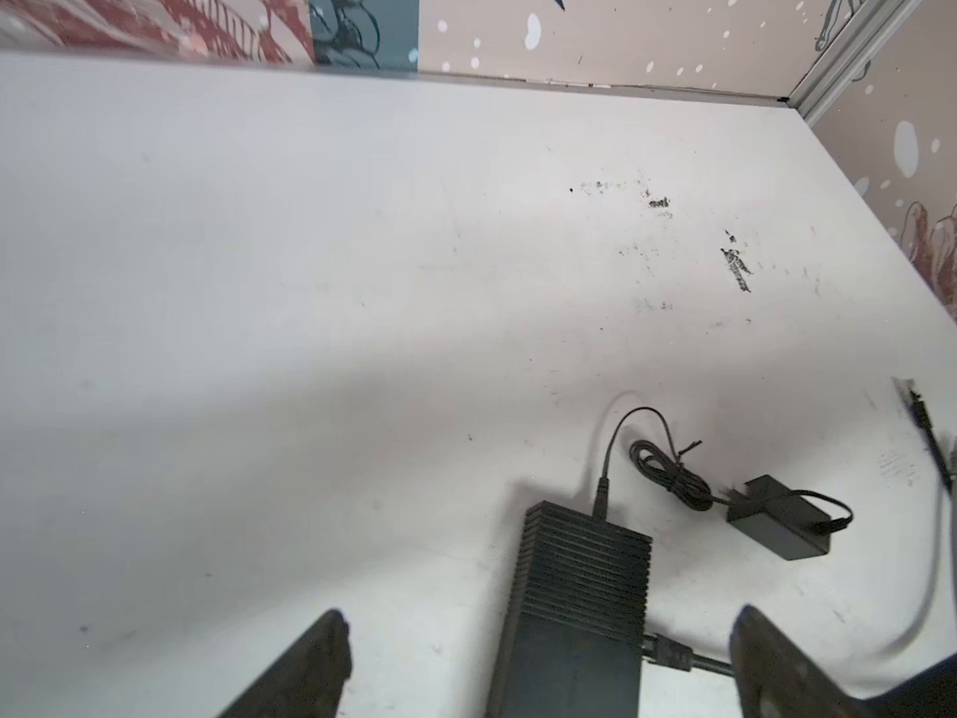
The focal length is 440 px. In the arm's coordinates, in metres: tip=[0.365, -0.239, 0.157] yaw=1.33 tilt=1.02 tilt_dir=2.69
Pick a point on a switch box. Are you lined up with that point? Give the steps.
Switch box: at (572, 638)
Going straight down, the gripper lands at: (438, 641)
Offset right in the image ≈ 0.058 m
Offset up in the image ≈ 0.000 m
Image right, in the arm's axes = (cos(yaw), sin(yaw)) = (cos(1.33), sin(1.33)) = (0.238, 0.971)
Image up, in the arm's axes = (-sin(yaw), cos(yaw)) = (-0.971, 0.238)
Move = offset right × image right + offset up × image up = 0.058 × (0.238, 0.971) + 0.000 × (-0.971, 0.238) = (0.014, 0.056) m
Target = tip + move = (0.365, -0.239) + (0.014, 0.056) = (0.379, -0.183) m
Distance to move = √(0.014² + 0.056²) = 0.058 m
Lined up (within 0.02 m)? 0.058 ≥ 0.02, so no
